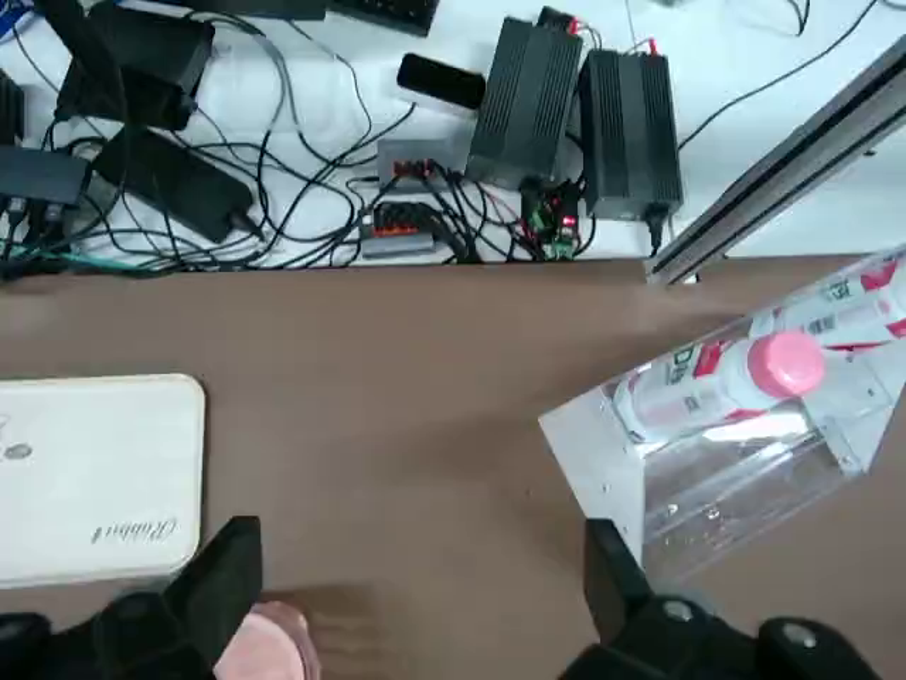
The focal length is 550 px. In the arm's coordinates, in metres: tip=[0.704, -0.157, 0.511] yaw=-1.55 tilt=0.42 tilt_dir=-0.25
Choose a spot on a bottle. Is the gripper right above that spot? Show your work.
Bottle: at (697, 388)
Where the gripper would land: (405, 510)
Offset right in the image: about 0.195 m
Offset up in the image: about 0.082 m
Image right, in the arm's axes = (cos(yaw), sin(yaw)) = (cos(-1.55), sin(-1.55)) = (0.021, -1.000)
Image up, in the arm's axes = (-sin(yaw), cos(yaw)) = (1.000, 0.021)
Move = offset right * image right + offset up * image up = 0.195 * (0.021, -1.000) + 0.082 * (1.000, 0.021) = (0.086, -0.193) m
Goal = tip + move = (0.704, -0.157) + (0.086, -0.193) = (0.790, -0.350) m
Distance to move = sqrt(0.086^2 + (-0.193)^2) = 0.211 m
Lined up (within 0.02 m)? 0.211 >= 0.02, so no
